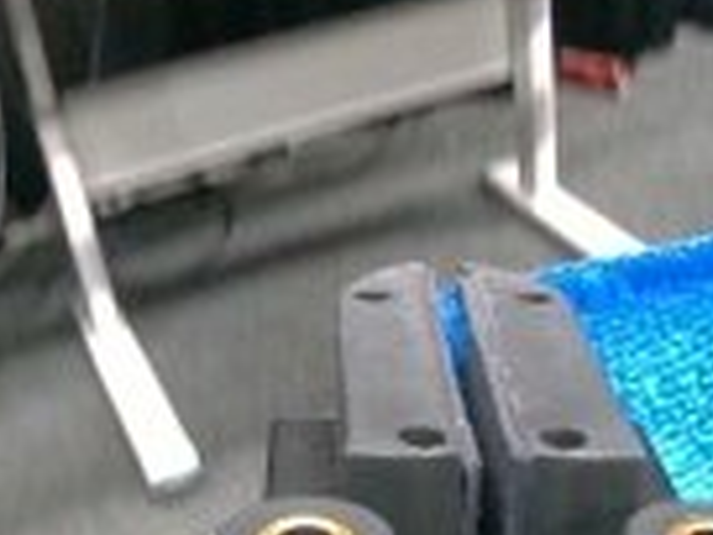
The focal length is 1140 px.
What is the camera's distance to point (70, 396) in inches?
63.50

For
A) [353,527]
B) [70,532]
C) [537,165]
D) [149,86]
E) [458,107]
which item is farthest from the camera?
[458,107]

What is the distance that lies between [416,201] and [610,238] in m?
0.37

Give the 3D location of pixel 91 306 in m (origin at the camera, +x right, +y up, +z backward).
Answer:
(-0.378, -0.057, -1.617)

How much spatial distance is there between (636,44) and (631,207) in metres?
0.61

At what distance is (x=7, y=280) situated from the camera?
189.1cm

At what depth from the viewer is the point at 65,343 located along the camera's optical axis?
1.73m

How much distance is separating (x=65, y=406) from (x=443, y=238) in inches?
25.96

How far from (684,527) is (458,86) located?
1742mm

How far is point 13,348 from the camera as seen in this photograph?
1.72 meters

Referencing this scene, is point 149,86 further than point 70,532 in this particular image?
Yes

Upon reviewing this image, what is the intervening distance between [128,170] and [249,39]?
1.620 ft

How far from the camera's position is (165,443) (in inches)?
56.83

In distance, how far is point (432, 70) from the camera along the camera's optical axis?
1757mm

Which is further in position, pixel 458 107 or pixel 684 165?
pixel 458 107

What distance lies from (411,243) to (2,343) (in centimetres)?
66.4

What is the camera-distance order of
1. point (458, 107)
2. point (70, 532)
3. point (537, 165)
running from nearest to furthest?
point (70, 532) → point (537, 165) → point (458, 107)

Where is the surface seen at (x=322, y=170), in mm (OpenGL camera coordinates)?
(-64, 177, -2105)

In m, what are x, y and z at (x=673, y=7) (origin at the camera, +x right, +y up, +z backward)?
(0.655, 0.536, -2.382)

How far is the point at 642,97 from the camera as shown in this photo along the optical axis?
2265 mm

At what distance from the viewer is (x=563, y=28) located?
7.601ft

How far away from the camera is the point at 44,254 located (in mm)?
1950

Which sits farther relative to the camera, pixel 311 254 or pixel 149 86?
pixel 311 254
